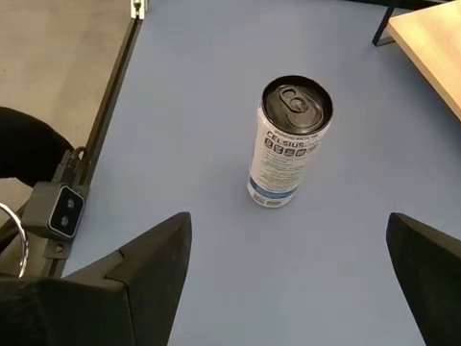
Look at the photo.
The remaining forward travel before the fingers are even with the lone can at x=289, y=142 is 12.8 cm.
